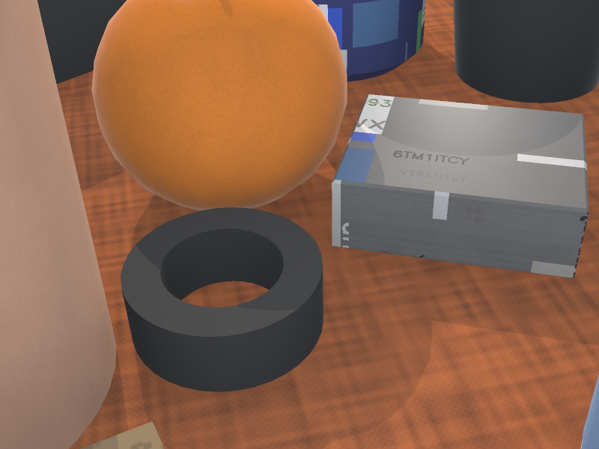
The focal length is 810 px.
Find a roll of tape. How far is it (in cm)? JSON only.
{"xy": [230, 333], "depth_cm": 19.0}
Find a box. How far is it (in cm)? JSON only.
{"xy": [464, 185], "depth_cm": 22.7}
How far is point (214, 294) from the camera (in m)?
0.230
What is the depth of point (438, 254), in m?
0.237
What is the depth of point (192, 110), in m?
0.216
